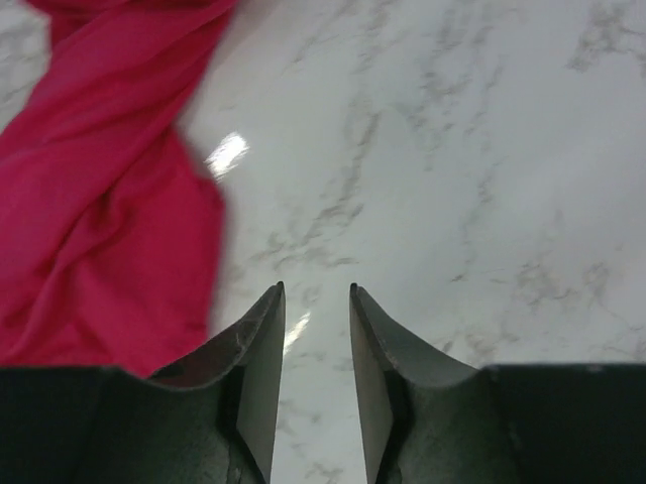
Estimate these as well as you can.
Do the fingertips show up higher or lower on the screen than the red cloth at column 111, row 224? Lower.
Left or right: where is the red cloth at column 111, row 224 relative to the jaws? Left.
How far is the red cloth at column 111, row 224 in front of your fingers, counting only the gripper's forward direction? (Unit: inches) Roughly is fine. 5 in.
